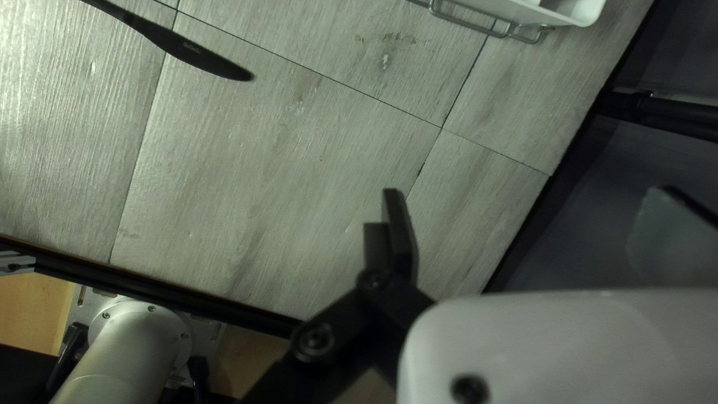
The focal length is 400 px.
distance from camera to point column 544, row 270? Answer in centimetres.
56.9cm
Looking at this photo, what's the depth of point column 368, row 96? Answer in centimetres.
45.0cm
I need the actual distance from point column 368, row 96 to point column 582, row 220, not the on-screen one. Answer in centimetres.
33.8cm
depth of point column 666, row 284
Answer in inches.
5.2in
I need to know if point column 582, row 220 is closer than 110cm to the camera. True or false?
True
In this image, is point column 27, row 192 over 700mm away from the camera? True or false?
False
